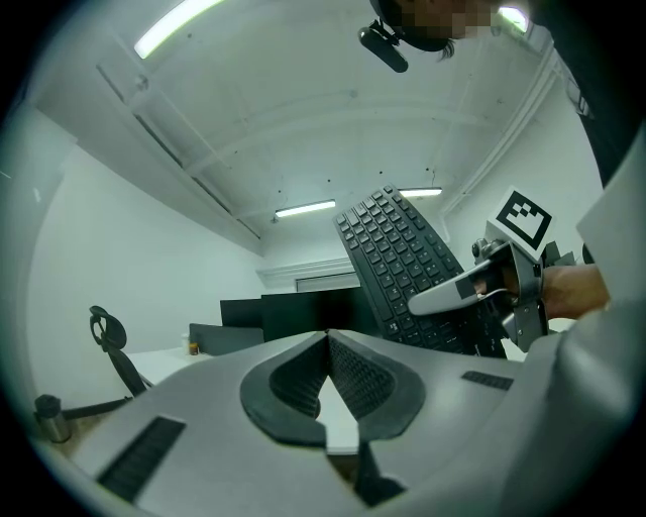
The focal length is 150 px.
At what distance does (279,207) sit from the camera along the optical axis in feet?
11.11

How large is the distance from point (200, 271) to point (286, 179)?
231.3cm

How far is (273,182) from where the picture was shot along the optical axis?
2852 mm

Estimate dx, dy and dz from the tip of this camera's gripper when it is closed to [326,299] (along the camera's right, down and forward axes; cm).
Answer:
(0.3, 16.9, 63.8)

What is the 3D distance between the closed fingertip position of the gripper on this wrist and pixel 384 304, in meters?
0.10

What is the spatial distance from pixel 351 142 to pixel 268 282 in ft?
12.77

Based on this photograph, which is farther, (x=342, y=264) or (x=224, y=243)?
(x=342, y=264)

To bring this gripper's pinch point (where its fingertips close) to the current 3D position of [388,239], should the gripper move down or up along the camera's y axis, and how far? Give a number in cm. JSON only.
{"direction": "up", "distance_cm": 7.6}

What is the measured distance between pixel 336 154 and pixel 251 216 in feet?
8.69

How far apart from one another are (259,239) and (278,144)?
2.93 m

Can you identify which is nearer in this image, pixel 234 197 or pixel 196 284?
pixel 196 284

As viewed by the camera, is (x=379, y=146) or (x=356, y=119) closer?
(x=356, y=119)

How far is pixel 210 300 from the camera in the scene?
85.72 inches

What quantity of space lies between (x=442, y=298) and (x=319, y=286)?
4.03 meters

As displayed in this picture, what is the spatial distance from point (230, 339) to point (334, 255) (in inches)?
123.77

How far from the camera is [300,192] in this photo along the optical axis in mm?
3201

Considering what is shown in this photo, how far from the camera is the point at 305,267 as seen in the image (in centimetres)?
385.5

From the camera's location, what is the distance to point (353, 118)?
1.70 m

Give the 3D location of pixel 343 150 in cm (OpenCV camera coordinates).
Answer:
(33.5, -180.8, 233.3)

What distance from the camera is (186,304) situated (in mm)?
1690

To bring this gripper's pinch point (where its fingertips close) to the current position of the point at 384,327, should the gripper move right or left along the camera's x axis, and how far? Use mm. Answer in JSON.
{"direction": "right", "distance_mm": 65}

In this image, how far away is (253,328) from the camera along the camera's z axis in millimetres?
937

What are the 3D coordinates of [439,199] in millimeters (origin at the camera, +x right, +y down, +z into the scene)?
(3042, -1477, 3341)

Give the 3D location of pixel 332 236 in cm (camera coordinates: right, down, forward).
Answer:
(21.7, -48.7, 398.5)

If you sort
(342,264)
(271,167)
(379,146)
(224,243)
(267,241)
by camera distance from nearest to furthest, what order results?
(379,146)
(271,167)
(224,243)
(342,264)
(267,241)

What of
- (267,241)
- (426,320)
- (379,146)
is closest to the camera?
(426,320)

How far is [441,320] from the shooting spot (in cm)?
14.0
